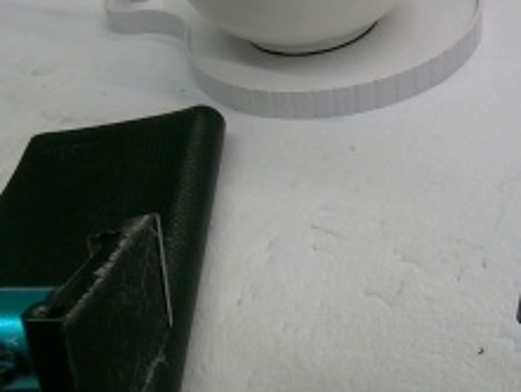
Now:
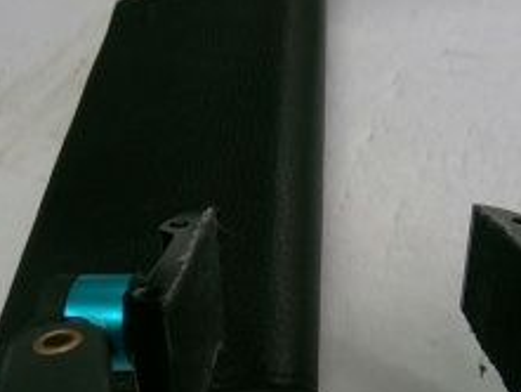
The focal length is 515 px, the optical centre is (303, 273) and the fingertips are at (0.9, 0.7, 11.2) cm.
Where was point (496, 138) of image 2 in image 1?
[341, 315]
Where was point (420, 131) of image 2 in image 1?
[281, 300]
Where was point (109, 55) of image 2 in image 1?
[17, 187]
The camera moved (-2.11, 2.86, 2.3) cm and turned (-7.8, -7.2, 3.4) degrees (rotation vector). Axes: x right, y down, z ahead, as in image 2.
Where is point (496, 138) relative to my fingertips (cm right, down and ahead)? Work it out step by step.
Same point in image 1: (341, 315)
Lens distortion: small
Without the rotation = (341, 315) rotated by (7.8, 7.2, -3.4) degrees = (407, 241)
Parallax in y = 241 - 138 = 103 px
Pixels from centre = 241 - 273 = -32 px
Depth = (focal length * move down - pixels from centre * move ahead) / parallax = (515 * 2.86 - (-32) * 2.3) / 103 = (1472.9 - (-73.6)) / 103 = 1546.5 / 103 = 15.0 cm
Right of the camera = (x - centre x) * depth / focal length = (496 - 303) * 15.0 / 515 = 5.6 cm
Down from the camera = (y - centre y) * depth / focal length = (138 - 273) * 15.0 / 515 = -3.9 cm
From the fingertips = (right, down, depth) - fingertips = (5.6, -3.9, 15.0) - (0.9, 0.7, 11.2) = (4.7, -4.6, 3.8) cm
Between the fingers? no
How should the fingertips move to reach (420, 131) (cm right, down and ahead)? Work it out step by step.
Same point in image 1: (281, 300)
Lens distortion: small
Without the rotation = (281, 300) rotated by (7.8, 7.2, -3.4) degrees = (345, 229)
Parallax in y = 229 - 131 = 98 px
Pixels from centre = 229 - 273 = -44 px
Depth = (focal length * move down - pixels from centre * move ahead) / parallax = (515 * 2.86 - (-44) * 2.3) / 98 = (1472.9 - (-101.2)) / 98 = 1574.1 / 98 = 16.1 cm
Right of the camera = (x - centre x) * depth / focal length = (420 - 303) * 16.1 / 515 = 3.7 cm
Down from the camera = (y - centre y) * depth / focal length = (131 - 273) * 16.1 / 515 = -4.4 cm
From the fingertips = (right, down, depth) - fingertips = (3.7, -4.4, 16.1) - (0.9, 0.7, 11.2) = (2.8, -5.1, 4.9) cm
Between the fingers? no
